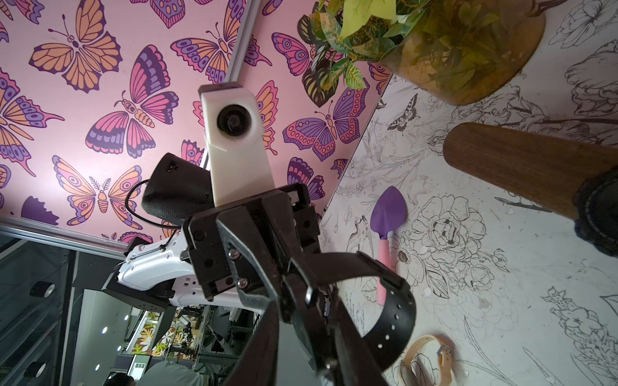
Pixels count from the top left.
- Is the fingertip distance to the brown wooden bar at column 518, row 167 shorter than 4 inches?
- No
